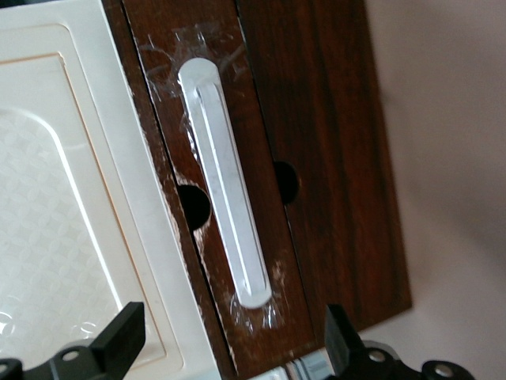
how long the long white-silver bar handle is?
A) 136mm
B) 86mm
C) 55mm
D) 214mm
D
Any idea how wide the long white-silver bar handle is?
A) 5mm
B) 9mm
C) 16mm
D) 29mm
D
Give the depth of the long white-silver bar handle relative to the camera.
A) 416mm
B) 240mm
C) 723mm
B
